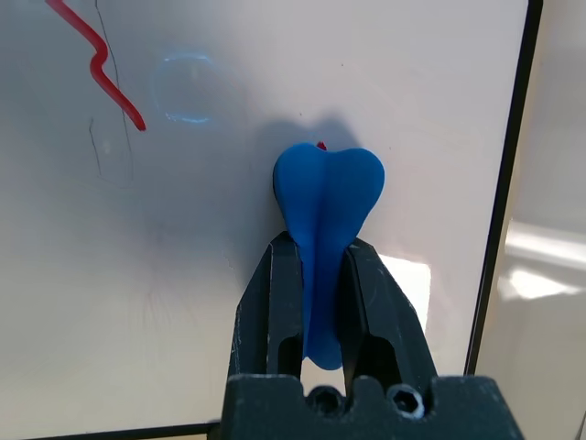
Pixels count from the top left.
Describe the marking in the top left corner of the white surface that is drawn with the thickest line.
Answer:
A wavy red line
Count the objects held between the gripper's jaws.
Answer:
There is one object held between the jaws.
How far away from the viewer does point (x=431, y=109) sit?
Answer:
0.136m
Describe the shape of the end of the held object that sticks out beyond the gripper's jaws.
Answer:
Two rounded lobes, like a bone end
